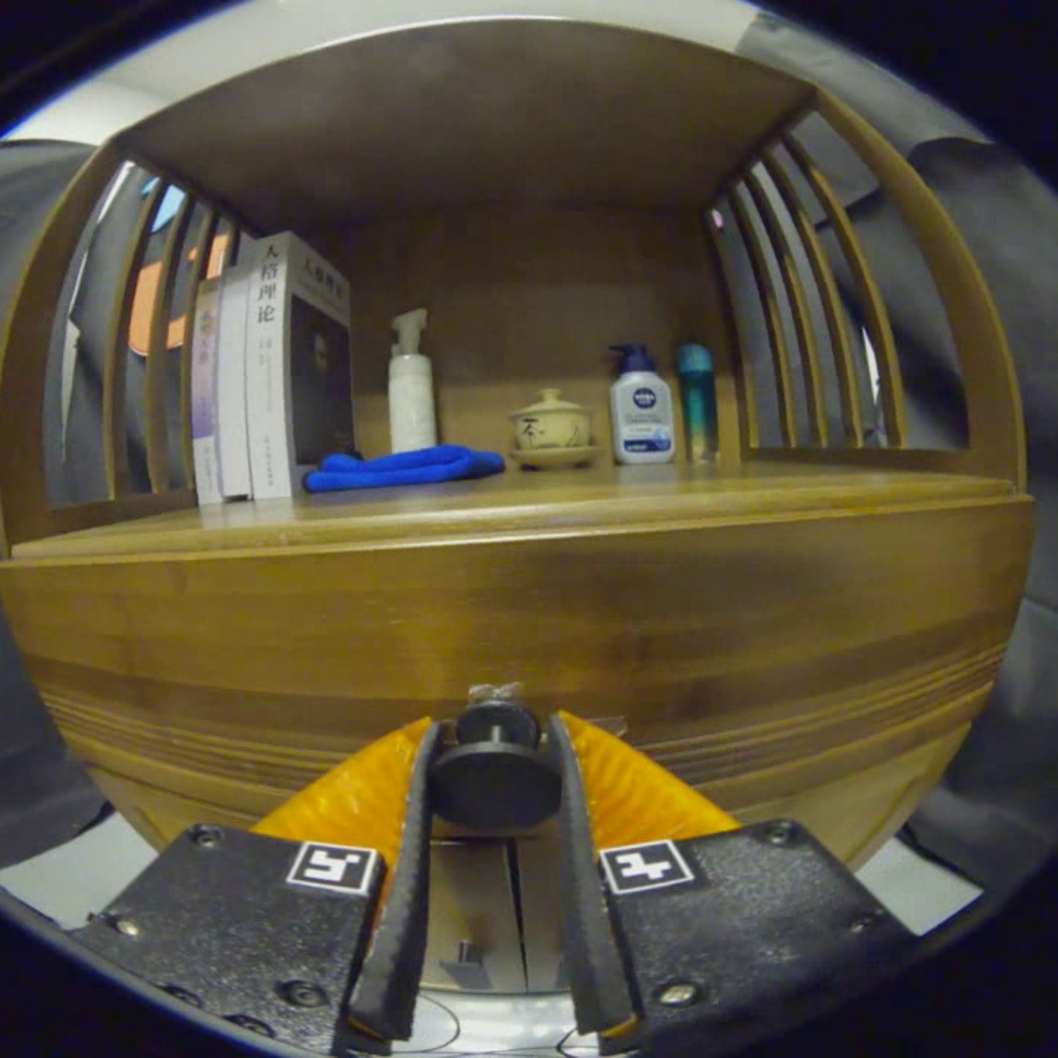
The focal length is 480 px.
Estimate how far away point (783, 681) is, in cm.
14.2
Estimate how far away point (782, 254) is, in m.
0.284
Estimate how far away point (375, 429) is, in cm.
47.5
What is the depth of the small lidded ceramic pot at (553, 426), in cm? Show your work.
Real size ~ 7.3 cm
Edges: (513, 431), (592, 425)
Size in pixels = sqrt((592 - 513)**2 + (431 - 425)**2) = 79 px
Distance = focal length * real size / size in pixels = 480 * 7.3 / 79 = 44.4 cm
